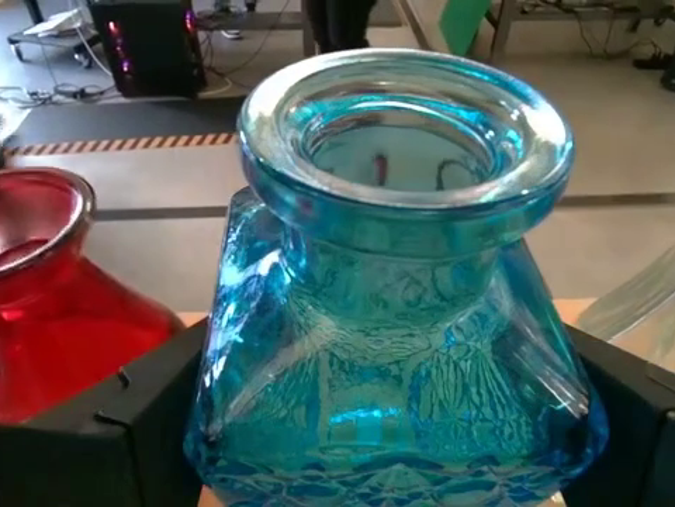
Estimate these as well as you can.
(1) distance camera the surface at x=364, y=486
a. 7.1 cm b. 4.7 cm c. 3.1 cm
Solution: a.
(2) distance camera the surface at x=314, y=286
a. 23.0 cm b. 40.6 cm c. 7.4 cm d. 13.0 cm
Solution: c.
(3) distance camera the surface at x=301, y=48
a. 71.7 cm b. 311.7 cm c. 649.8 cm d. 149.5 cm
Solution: b.
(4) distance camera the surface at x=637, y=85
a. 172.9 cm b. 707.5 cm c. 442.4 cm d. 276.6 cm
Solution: d.
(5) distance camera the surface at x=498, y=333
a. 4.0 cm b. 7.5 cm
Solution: b.
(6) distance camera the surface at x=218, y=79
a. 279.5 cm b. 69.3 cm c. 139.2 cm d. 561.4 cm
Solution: a.
